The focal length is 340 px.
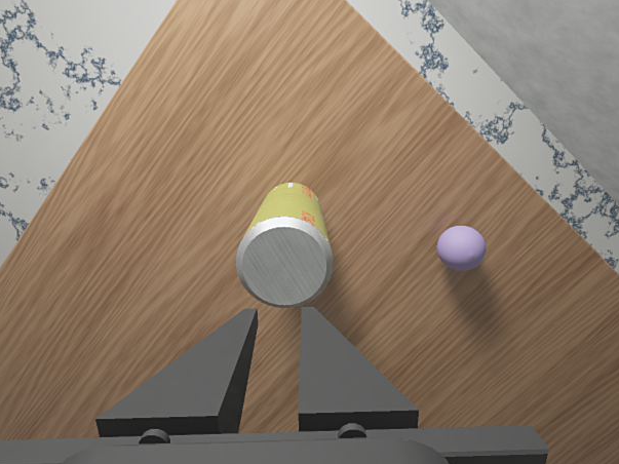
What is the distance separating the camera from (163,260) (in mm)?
322

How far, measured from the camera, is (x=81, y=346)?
1.135 ft

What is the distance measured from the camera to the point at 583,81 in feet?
2.304

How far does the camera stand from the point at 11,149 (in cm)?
94.2

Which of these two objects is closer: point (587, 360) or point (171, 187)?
point (171, 187)

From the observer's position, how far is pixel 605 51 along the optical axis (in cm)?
60.3

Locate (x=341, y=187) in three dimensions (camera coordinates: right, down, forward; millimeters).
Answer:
(28, -40, 306)

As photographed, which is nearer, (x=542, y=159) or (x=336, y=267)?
(x=336, y=267)

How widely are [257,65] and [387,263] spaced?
209 mm

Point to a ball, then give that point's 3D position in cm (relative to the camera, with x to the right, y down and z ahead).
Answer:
(461, 247), at (12.6, 1.3, 28.5)

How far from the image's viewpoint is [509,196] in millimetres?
312

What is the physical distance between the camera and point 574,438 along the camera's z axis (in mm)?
394

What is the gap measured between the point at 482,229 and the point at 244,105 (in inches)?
9.53

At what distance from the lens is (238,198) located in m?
0.307

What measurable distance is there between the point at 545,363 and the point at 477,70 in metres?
0.815

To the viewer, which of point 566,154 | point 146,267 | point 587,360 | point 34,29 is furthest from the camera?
point 566,154

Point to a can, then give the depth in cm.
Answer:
(285, 248), 18.0 cm

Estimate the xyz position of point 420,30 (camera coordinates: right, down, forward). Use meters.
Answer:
(0.286, -0.521, 0.881)

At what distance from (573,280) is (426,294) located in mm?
145
